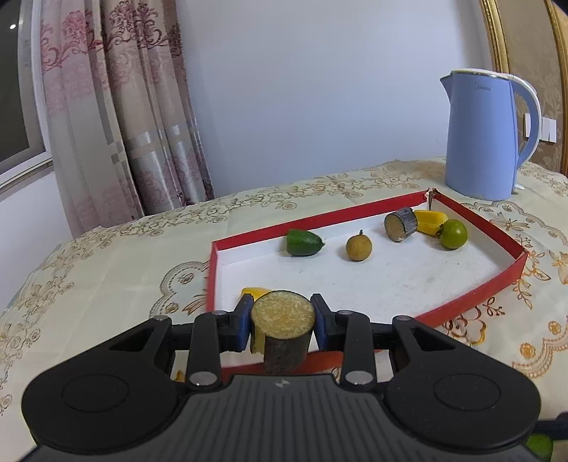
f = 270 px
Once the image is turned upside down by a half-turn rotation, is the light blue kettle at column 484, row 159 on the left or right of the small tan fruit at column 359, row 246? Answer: Left.
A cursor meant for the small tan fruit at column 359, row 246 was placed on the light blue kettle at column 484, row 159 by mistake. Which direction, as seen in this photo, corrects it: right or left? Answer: Left.
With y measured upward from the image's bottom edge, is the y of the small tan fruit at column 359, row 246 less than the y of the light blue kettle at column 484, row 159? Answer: Yes.
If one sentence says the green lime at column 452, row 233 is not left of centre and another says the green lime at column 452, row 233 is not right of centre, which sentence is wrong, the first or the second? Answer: The second.
